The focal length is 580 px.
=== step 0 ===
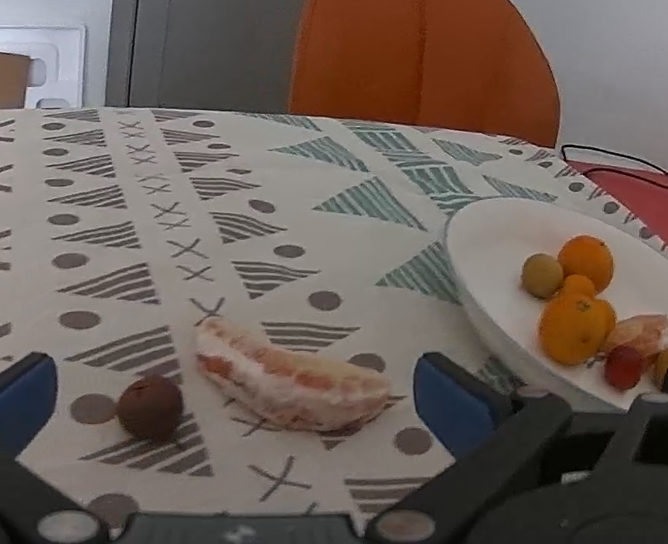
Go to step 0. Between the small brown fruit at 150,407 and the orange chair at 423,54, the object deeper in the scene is the orange chair.
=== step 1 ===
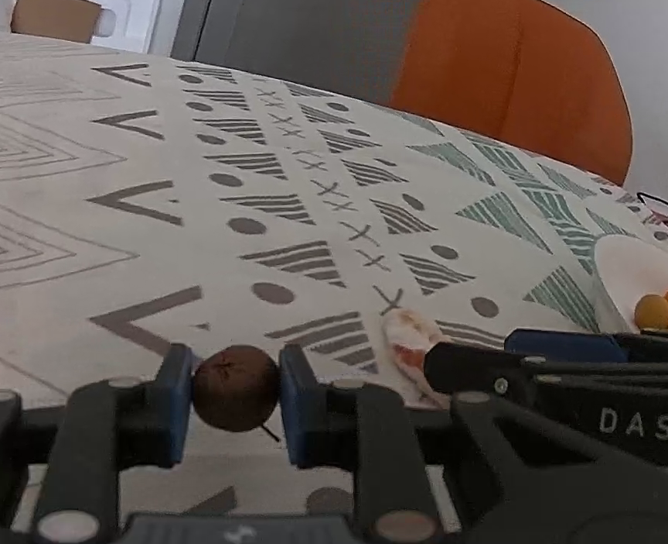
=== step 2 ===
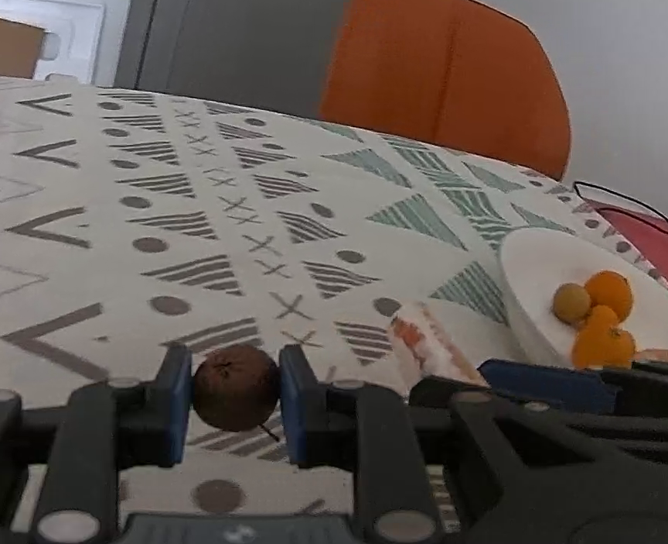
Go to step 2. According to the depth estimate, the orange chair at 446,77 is 86.7 centimeters from the camera.
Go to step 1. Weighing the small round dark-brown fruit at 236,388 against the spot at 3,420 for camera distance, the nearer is the spot at 3,420.
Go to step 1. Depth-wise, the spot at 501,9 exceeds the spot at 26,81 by 46.3 centimeters.
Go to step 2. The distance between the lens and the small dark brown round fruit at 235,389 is 12.8 centimeters.
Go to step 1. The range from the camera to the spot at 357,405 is 10.1 centimeters.
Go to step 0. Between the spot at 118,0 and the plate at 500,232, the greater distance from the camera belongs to the spot at 118,0.
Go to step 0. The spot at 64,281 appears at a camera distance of 25.9 centimeters.
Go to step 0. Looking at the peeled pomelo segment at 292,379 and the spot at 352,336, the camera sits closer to the peeled pomelo segment at 292,379.
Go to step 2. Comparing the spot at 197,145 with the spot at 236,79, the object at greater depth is the spot at 236,79.
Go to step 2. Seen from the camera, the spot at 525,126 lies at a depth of 90.3 centimeters.
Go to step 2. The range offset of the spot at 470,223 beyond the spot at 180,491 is 27.2 centimeters.
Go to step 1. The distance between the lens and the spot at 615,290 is 34.0 centimeters.
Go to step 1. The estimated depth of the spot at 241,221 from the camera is 27.6 centimeters.
